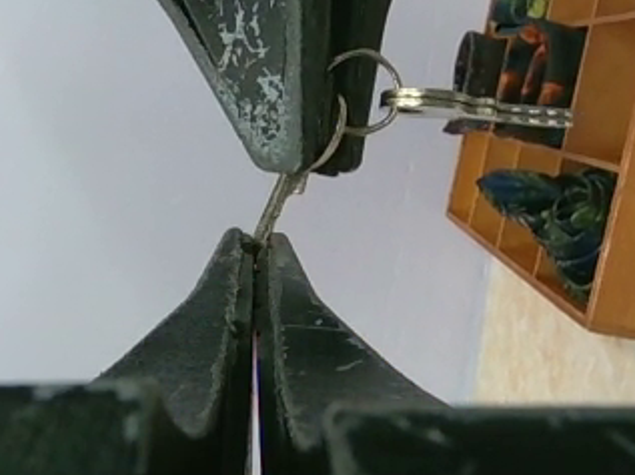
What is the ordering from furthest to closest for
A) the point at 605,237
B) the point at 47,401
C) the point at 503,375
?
the point at 503,375 > the point at 605,237 > the point at 47,401

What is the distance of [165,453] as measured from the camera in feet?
0.133

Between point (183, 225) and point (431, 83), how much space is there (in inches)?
11.11

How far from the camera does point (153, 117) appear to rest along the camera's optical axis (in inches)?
29.15

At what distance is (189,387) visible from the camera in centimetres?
7.9

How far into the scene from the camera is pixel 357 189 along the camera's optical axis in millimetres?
763

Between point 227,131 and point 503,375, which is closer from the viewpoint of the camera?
point 503,375

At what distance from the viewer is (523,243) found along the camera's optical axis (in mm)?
590

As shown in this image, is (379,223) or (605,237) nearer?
(605,237)

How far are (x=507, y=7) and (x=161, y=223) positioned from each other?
1.200ft

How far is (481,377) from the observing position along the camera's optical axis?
2.436 ft

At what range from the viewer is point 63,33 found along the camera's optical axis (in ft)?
2.398

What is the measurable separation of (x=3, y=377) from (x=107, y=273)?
0.134 meters

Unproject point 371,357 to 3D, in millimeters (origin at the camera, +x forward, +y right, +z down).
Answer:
(91, 6, 13)

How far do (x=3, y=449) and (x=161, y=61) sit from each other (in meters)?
0.745

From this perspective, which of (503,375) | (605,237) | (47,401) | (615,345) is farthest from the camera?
(503,375)

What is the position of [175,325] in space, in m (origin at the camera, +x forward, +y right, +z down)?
(0.099, -0.018, 0.011)

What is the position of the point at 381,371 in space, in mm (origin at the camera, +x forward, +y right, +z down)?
(87, 7, 14)

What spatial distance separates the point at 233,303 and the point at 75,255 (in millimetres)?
659

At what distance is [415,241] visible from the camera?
0.769 meters

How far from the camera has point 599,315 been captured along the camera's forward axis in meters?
0.431

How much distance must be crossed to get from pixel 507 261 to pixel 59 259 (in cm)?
40.8

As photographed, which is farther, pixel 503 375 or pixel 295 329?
pixel 503 375
